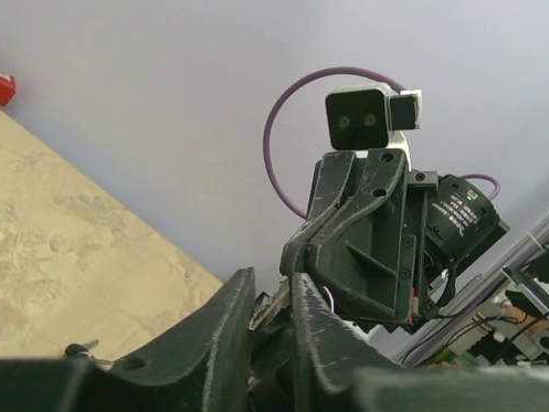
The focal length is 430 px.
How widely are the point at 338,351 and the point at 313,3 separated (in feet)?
2.35

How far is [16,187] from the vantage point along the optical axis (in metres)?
0.62

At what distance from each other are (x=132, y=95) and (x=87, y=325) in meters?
0.43

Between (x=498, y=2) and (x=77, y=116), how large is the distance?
2.425ft

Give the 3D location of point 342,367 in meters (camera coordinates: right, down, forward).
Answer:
(0.012, 0.028, 0.073)

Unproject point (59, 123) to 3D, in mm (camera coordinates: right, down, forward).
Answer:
(-391, -150, 801)

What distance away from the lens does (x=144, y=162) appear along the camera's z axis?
2.624 feet

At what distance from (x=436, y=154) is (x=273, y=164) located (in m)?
0.29

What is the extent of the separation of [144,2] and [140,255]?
1.381 feet

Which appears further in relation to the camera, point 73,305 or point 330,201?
point 73,305

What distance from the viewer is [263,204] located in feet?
2.60

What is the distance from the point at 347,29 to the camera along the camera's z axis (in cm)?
70.1

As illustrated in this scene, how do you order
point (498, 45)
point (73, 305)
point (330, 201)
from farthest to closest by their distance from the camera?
point (498, 45) > point (73, 305) > point (330, 201)

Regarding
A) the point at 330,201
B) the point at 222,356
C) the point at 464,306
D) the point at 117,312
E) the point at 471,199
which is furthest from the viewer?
the point at 464,306

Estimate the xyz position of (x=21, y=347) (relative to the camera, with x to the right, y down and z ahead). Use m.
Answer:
(-0.251, 0.141, 0.435)

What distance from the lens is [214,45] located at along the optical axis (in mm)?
735

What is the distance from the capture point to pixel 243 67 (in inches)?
29.04

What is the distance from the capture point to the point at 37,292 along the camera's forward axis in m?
0.50

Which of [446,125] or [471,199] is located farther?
[446,125]

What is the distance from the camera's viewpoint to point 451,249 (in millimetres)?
307

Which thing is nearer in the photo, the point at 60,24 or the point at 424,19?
the point at 424,19

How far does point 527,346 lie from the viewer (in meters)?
0.78

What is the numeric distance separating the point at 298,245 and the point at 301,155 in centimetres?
59.6
